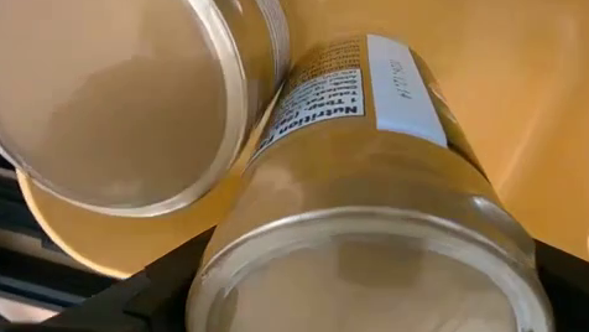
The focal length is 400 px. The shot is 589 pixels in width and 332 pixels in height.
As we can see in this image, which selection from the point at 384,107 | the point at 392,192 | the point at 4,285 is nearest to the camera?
the point at 392,192

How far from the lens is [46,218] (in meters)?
0.146

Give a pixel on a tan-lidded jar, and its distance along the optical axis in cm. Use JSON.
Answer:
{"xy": [365, 238], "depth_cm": 6.4}

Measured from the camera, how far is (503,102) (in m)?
0.186

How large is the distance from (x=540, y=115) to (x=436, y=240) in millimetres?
153

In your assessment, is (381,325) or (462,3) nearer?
(381,325)

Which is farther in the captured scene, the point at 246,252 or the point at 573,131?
the point at 573,131

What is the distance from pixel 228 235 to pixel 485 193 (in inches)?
1.89

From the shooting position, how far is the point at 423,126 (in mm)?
84

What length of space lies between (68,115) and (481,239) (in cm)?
9.2

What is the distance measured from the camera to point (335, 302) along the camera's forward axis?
0.229ft

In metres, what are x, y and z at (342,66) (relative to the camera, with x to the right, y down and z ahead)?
(0.013, -0.028, 0.111)

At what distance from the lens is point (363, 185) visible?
0.066 meters

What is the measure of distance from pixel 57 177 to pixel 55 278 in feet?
0.670

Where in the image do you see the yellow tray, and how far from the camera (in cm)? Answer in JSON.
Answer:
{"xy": [557, 77], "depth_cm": 17.3}

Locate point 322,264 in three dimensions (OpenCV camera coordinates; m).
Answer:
(0.005, 0.016, 0.066)

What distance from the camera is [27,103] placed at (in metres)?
0.094

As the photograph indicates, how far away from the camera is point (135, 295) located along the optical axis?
6.9 cm

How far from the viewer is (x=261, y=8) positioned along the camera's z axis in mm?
108
